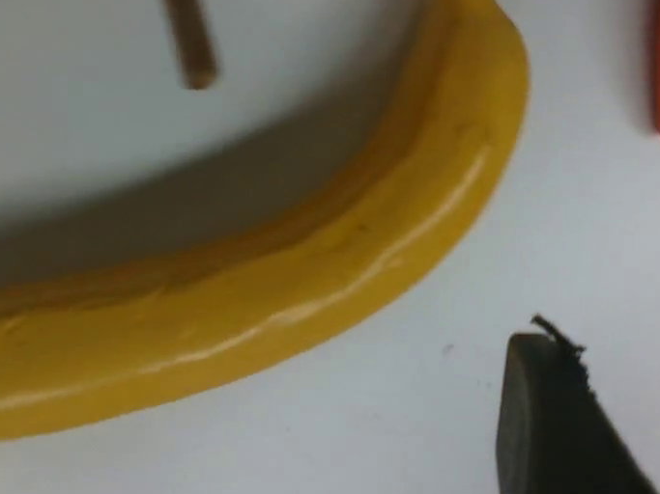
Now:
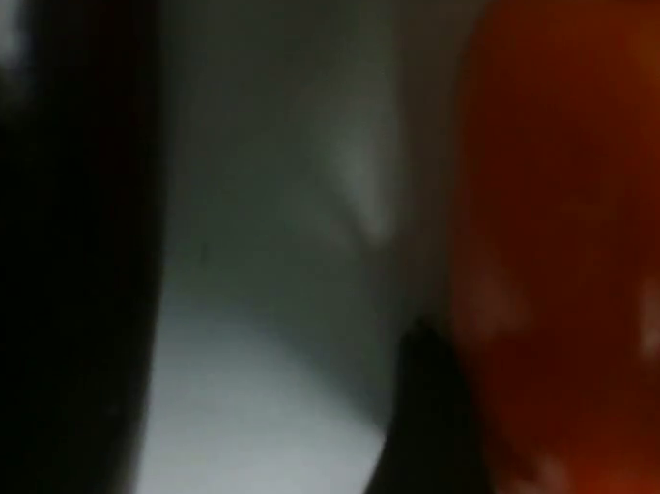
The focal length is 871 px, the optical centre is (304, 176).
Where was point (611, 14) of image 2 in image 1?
out of view
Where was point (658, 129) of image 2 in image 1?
out of view
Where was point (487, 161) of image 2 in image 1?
out of view
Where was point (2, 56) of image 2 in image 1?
out of view
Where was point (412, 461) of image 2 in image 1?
on the gripper
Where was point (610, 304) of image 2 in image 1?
out of view
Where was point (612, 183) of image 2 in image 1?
out of view
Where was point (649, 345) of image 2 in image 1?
out of view
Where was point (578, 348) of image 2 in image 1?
out of view
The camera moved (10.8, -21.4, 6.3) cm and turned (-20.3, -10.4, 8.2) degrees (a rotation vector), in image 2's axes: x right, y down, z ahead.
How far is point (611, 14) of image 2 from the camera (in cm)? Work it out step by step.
Same point in image 1: out of view, so can't triangulate
Depth ≈ 7.6 cm
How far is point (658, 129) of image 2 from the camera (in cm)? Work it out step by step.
Same point in image 1: out of view, so can't triangulate
Depth ≈ 7.3 cm
